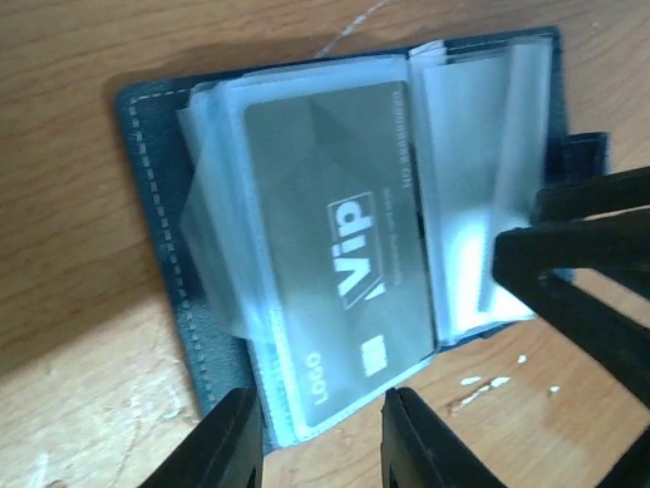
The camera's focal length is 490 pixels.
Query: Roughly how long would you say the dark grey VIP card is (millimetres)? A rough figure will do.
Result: Roughly 85 mm
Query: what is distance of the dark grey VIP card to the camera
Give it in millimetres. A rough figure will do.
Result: Roughly 125 mm
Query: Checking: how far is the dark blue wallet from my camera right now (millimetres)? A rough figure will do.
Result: Roughly 130 mm
